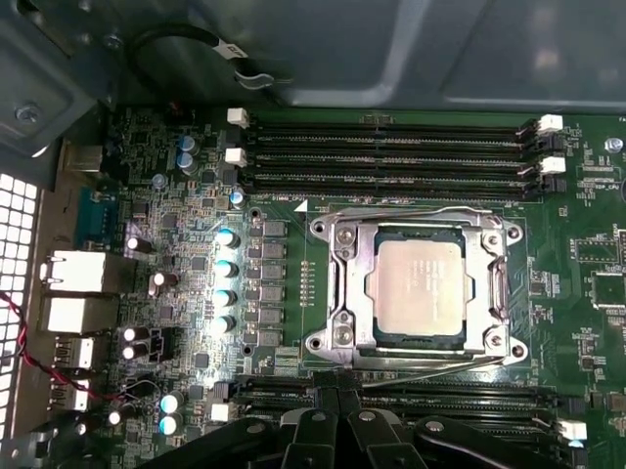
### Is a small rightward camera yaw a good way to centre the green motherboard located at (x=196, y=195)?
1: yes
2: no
2

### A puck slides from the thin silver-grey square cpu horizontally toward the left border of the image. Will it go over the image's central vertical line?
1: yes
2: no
1

